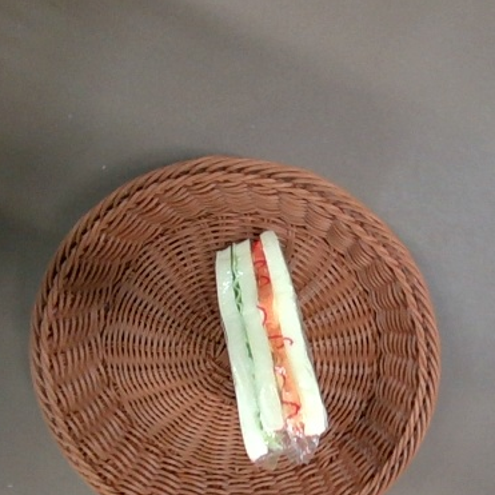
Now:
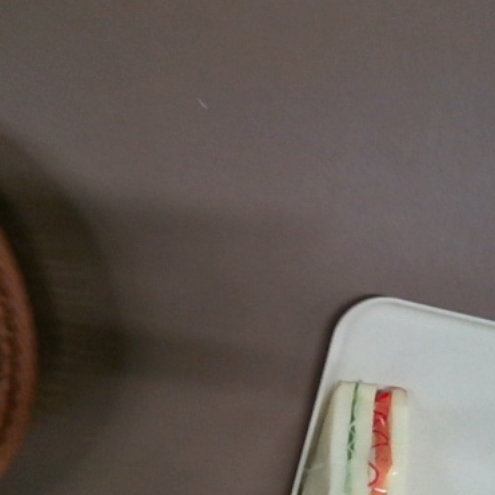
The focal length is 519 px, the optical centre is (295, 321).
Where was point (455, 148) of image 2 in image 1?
out of view
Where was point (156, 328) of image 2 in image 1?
[472, 423]
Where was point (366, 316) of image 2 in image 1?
out of view
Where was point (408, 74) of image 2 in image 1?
out of view
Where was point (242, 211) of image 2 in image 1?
out of view
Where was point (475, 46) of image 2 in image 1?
out of view
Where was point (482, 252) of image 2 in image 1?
out of view
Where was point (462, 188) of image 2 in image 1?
out of view
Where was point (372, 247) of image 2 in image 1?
out of view
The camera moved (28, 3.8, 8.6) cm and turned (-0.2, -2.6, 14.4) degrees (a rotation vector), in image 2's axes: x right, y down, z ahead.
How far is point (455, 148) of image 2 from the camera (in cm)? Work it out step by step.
Same point in image 1: out of view, so can't triangulate
Depth by eye ≈ 32.2 cm
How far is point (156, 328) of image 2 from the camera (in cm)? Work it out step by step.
Same point in image 1: (472, 423)
Lens distortion: small
Corrected for the turn = (472, 423) rotated by (0.2, 2.6, -14.4) degrees = (518, 372)
Shift in x = 518 - 156 = 362 px
Pixels from centre = 518 - 295 = 223 px
Depth = (focal length × move right - pixels from centre × move ahead) / shift = (519 × 28 - 223 × 8.6) / 362 = (14532 - 1917.8) / 362 = 12614.2 / 362 = 34.8 cm
